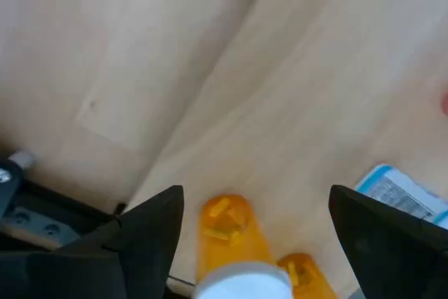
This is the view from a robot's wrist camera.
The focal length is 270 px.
what correction lines the end effector up with the orange bottle at (226, 237)? horizontal and vertical
Left: 1.2 cm, then down: 3.3 cm
remaining end effector advance to the orange bottle at (226, 237)?
1.9 cm
